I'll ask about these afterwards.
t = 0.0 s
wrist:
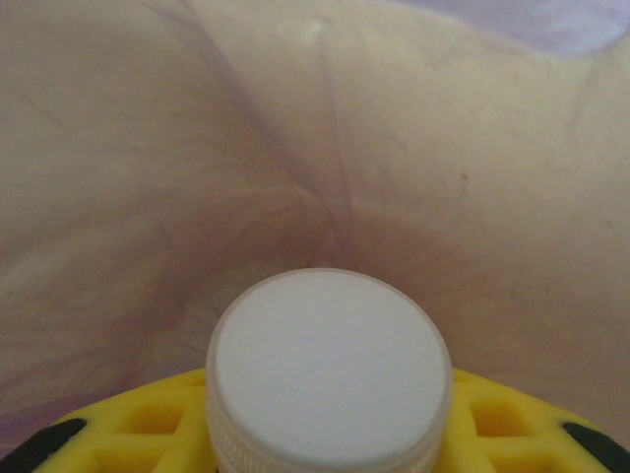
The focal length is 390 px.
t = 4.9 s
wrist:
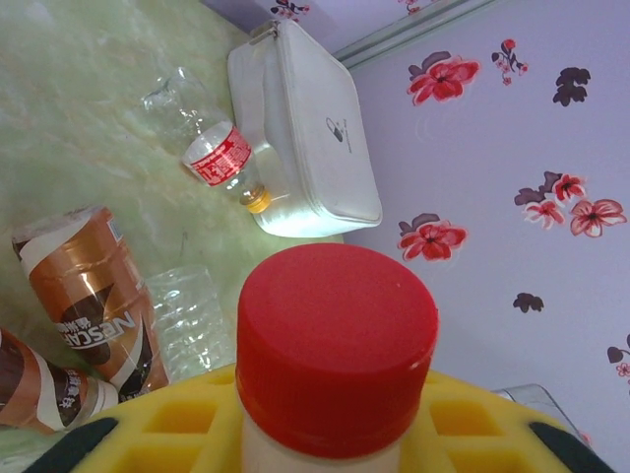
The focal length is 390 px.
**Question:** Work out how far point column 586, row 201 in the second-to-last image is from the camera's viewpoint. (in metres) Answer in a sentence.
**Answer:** The depth is 0.118 m.

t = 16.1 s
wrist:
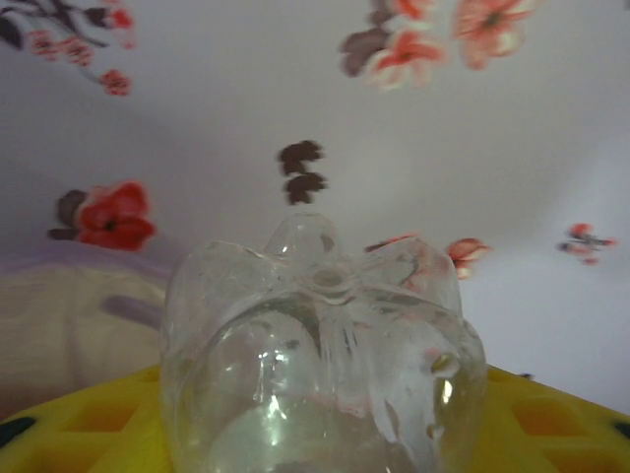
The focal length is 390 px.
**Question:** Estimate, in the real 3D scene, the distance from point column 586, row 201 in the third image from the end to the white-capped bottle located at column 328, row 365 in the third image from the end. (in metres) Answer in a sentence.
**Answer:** My estimate is 0.104 m.

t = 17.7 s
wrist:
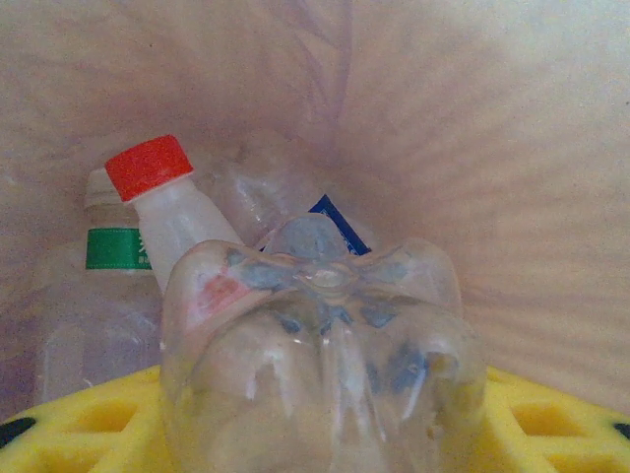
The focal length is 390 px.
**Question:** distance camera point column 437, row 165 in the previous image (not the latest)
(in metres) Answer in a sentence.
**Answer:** I'd say 0.357 m.

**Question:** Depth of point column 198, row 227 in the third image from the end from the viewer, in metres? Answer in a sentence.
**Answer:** It's 0.389 m away.

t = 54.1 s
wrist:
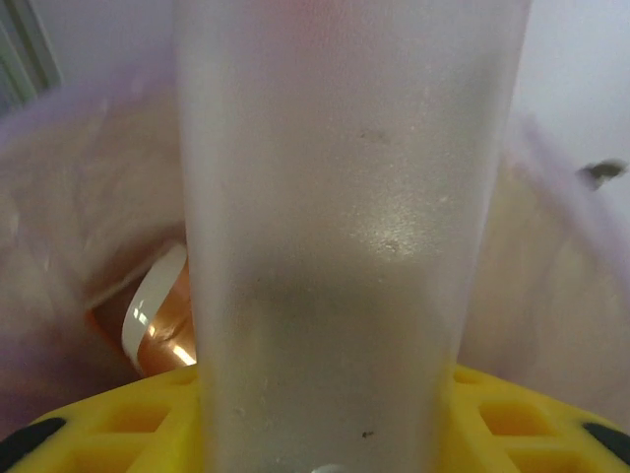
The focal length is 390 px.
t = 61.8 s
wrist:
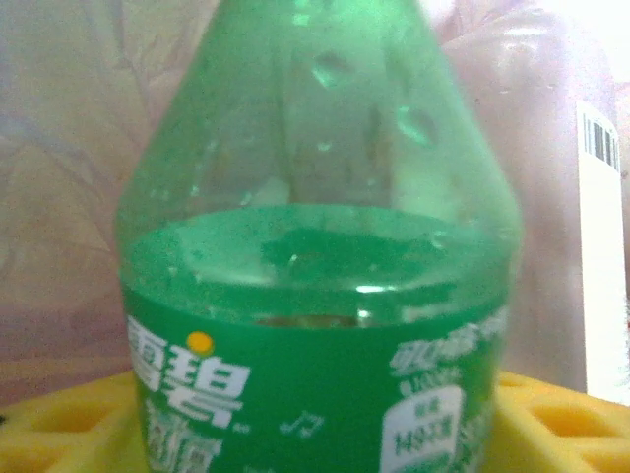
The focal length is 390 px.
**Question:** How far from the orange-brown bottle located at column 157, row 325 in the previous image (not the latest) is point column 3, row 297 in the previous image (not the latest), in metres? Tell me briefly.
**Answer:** Looks like 0.062 m.

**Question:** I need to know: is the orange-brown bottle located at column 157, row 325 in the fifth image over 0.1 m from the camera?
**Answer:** Yes.

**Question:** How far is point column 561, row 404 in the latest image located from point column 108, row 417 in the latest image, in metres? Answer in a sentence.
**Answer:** It's about 0.080 m.

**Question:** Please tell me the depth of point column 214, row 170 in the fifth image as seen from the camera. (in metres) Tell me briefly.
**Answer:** Around 0.061 m.

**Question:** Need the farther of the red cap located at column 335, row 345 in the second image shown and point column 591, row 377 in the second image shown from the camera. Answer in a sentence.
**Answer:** It's point column 591, row 377 in the second image shown.

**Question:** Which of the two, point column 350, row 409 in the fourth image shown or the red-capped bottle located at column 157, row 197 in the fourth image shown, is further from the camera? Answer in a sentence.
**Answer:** That would be the red-capped bottle located at column 157, row 197 in the fourth image shown.

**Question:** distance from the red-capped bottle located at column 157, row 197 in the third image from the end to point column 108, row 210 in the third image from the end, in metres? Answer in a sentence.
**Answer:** I'd say 0.043 m.

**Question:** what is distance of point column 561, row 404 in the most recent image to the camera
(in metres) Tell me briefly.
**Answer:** 0.070 m.

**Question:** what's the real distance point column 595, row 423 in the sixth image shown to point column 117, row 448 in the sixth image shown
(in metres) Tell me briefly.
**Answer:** 0.080 m or so.

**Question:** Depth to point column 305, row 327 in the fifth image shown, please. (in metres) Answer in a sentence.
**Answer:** The depth is 0.064 m.

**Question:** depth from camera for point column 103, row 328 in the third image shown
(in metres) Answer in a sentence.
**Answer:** It's roughly 0.307 m from the lens.

